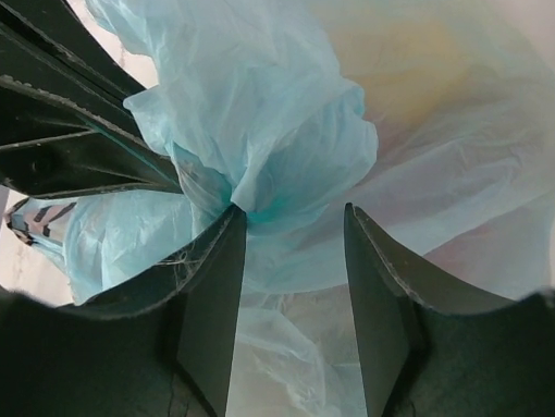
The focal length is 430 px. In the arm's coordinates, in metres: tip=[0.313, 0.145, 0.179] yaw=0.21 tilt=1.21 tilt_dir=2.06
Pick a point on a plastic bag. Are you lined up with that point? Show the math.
Plastic bag: pixel (467, 109)
Going straight down, the gripper lands at: (293, 216)
Offset right in the picture ~ 0.028 m
Offset up in the picture ~ 0.080 m
Picture right, in the arm's axes = (cos(yaw), sin(yaw)) = (cos(0.21), sin(0.21)) = (0.978, 0.208)
Picture up, in the arm's axes = (-sin(yaw), cos(yaw)) = (-0.208, 0.978)
Move = offset right * picture right + offset up * picture up = 0.028 * (0.978, 0.208) + 0.080 * (-0.208, 0.978) = (0.011, 0.084) m
New position = tip + move = (0.313, 0.145) + (0.011, 0.084) = (0.324, 0.229) m
Distance to move = sqrt(0.011**2 + 0.084**2) = 0.085 m
Lined up (within 0.02 m)? 0.085 >= 0.02, so no
